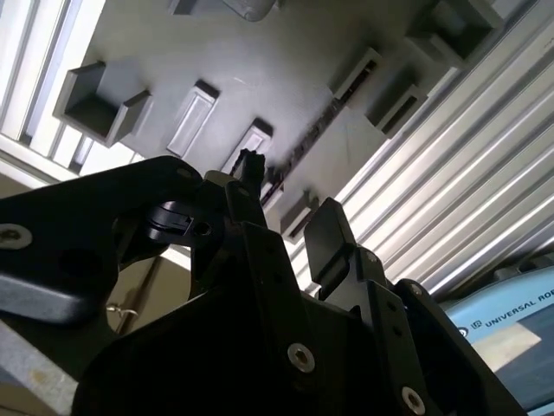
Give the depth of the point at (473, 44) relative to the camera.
Somewhere near 19.5 centimeters.
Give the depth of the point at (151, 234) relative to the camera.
Somewhere near 9.6 centimeters.
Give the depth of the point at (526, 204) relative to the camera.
Somewhere near 29.1 centimeters.
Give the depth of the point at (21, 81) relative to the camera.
Somewhere near 24.3 centimeters.
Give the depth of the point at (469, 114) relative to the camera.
Somewhere near 25.3 centimeters.
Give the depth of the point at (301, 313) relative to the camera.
Somewhere near 7.4 centimeters.
